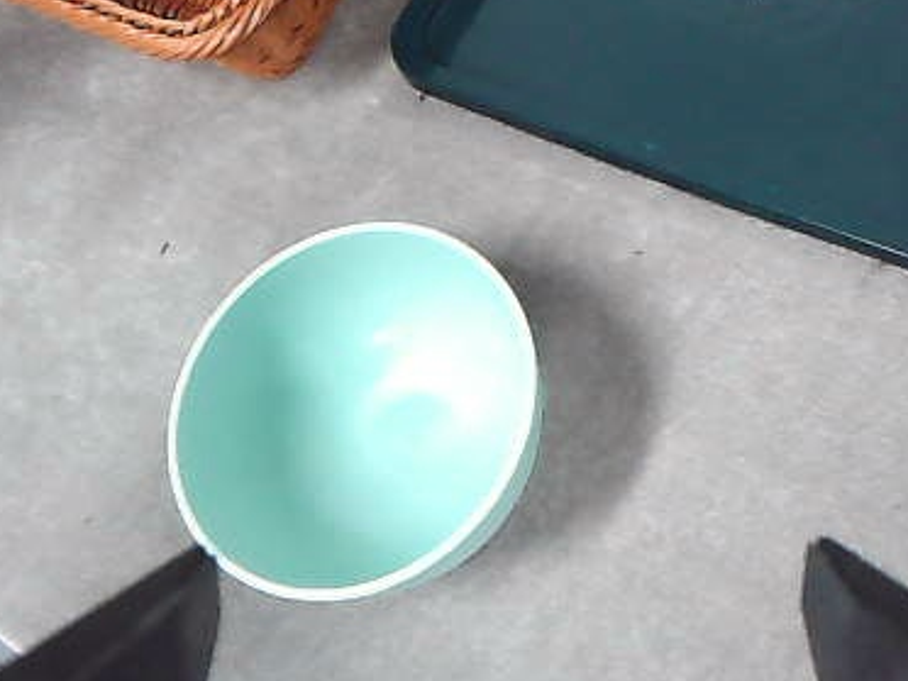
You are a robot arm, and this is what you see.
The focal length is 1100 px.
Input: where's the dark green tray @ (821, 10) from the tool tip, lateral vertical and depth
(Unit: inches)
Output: Right: 4.4 in, up: 1.2 in and forward: 12.0 in
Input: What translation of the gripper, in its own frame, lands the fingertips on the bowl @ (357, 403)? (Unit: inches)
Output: Left: 2.0 in, down: 3.6 in and forward: 9.1 in
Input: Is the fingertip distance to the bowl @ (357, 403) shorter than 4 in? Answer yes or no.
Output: No
